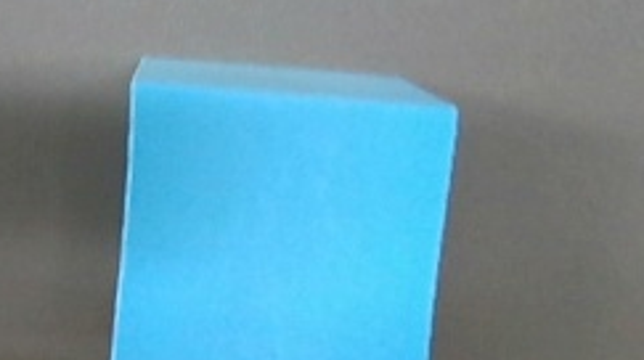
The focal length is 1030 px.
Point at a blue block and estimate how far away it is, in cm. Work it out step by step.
Location: (284, 199)
Edge pixels: (126, 227), (437, 251)
Size in pixels = √((437 − 126)² + (251 − 227)²) = 312 px
True size ≈ 5.7 cm
Distance = focal length × true size / size in pixels = 1030 × 5.7 / 312 = 18.8 cm
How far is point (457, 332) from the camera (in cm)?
25.1
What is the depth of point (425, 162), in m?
0.19
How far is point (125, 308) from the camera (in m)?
0.19
